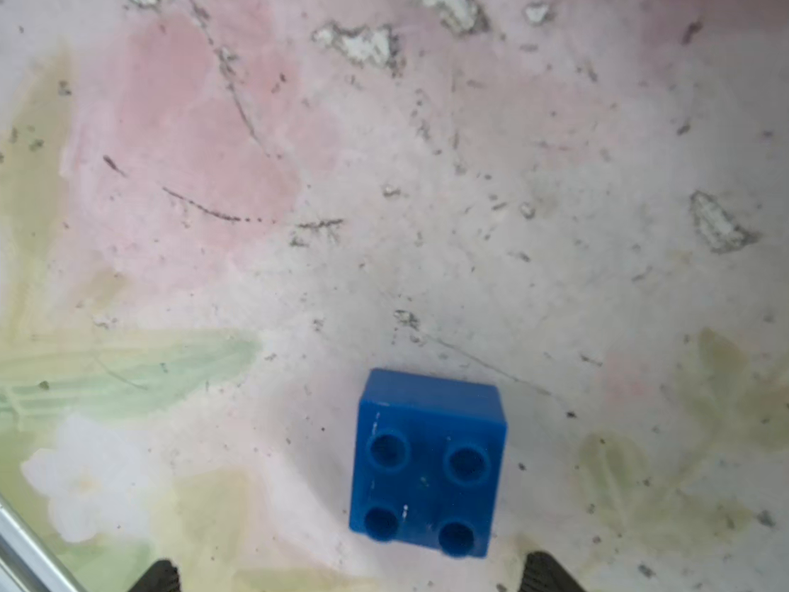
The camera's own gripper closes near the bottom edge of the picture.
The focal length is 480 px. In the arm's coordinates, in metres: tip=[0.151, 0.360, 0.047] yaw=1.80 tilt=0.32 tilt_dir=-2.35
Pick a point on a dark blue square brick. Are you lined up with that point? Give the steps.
Dark blue square brick: at (428, 464)
Where the gripper would land: (358, 545)
Gap right in the picture: about 0.015 m
Gap up in the picture: about 0.019 m
Picture right, in the arm's axes = (cos(yaw), sin(yaw)) = (cos(1.80), sin(1.80)) = (-0.227, 0.974)
Picture up, in the arm's axes = (-sin(yaw), cos(yaw)) = (-0.974, -0.227)
Move = gap right * picture right + gap up * picture up = 0.015 * (-0.227, 0.974) + 0.019 * (-0.974, -0.227) = (-0.022, 0.010) m
Goal = tip + move = (0.151, 0.360) + (-0.022, 0.010) = (0.129, 0.370) m
Distance to move = sqrt((-0.022)^2 + 0.010^2) = 0.024 m
Lined up (within 0.02 m)? 0.024 >= 0.02, so no
